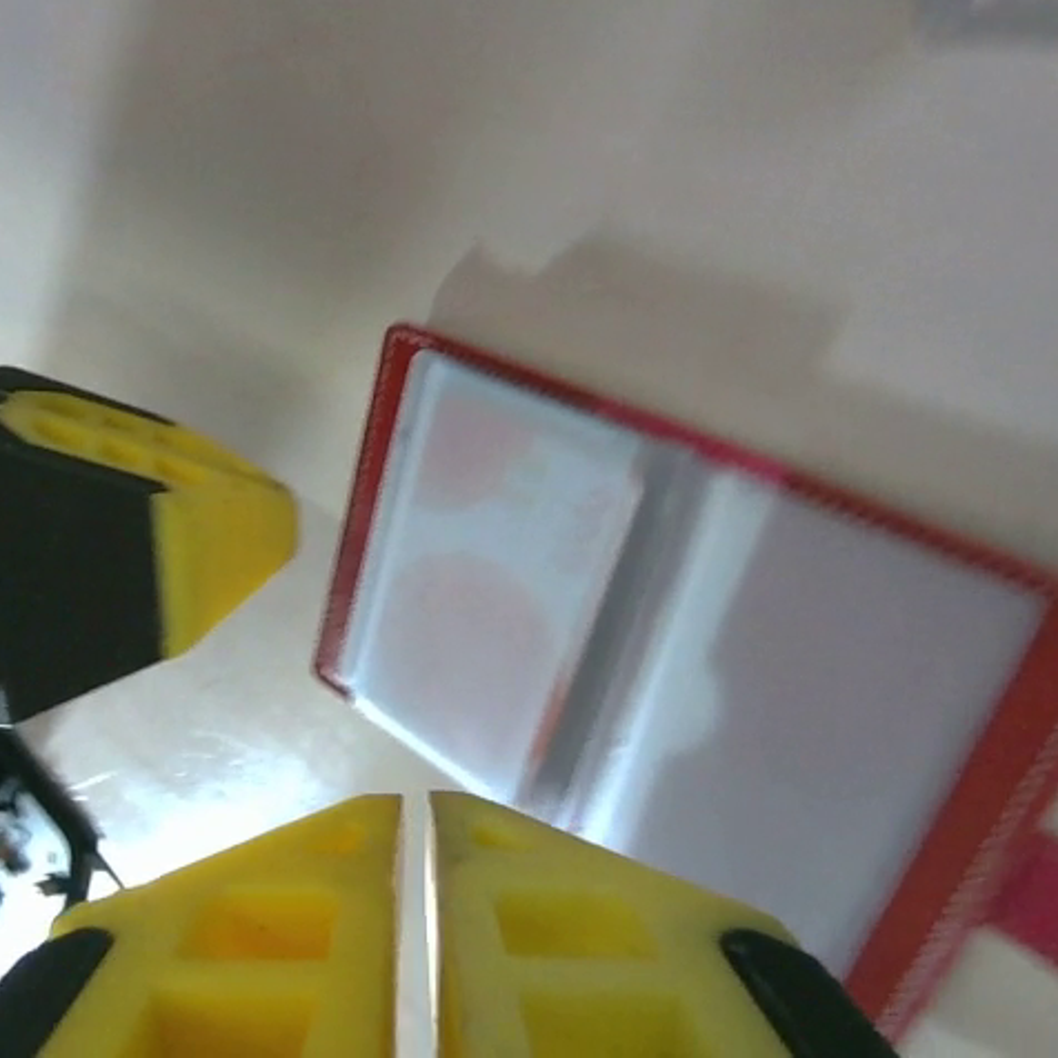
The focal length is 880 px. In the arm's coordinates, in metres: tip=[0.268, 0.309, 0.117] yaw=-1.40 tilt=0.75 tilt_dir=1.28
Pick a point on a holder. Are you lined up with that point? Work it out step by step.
Holder: at (699, 636)
Spot straight below the gripper: (737, 644)
Offset right in the image ≈ -0.007 m
Offset up in the image ≈ 0.000 m
Image right, in the arm's axes = (cos(yaw), sin(yaw)) = (cos(-1.40), sin(-1.40)) = (0.170, -0.985)
Image up, in the arm's axes = (-sin(yaw), cos(yaw)) = (0.985, 0.170)
Move = offset right × image right + offset up × image up = -0.007 × (0.170, -0.985) + 0.000 × (0.985, 0.170) = (-0.001, 0.007) m
New position = tip + move = (0.268, 0.309) + (-0.001, 0.007) = (0.267, 0.316) m
Length of the move = √((-0.001)² + 0.007²) = 0.007 m
Lined up (within 0.02 m)? 0.007 < 0.02, so yes
